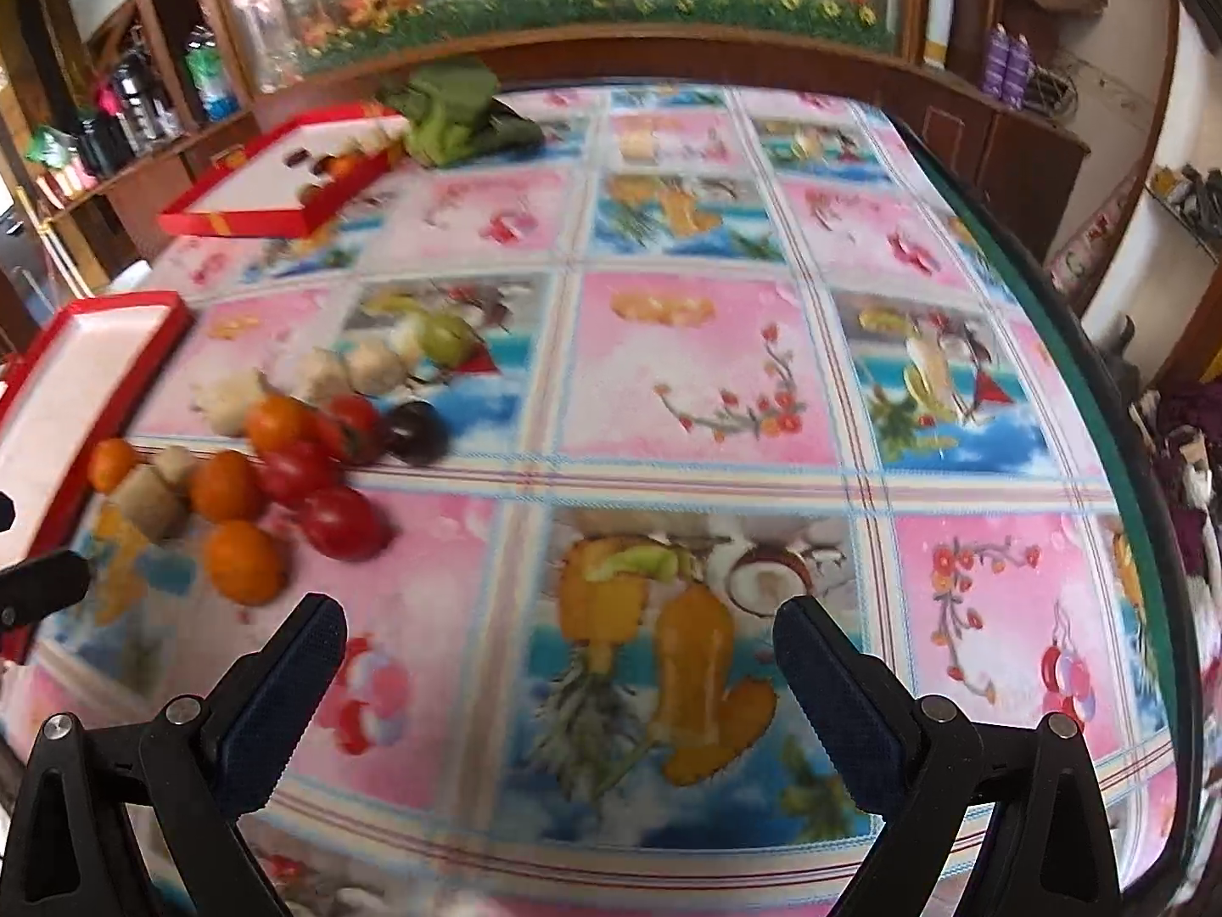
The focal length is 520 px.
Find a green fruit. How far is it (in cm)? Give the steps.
Location: (451, 340)
Endpoints: (427, 358), (464, 321)
Size in pixels = √((464 − 427)² + (358 − 321)²) = 52 px
True size ≈ 2.6 cm
Distance from the camera = focal length × true size / size in pixels = 520 × 2.6 / 52 = 26.0 cm
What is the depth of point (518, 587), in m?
0.19
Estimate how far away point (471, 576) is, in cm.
19.3
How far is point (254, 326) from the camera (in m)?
0.31
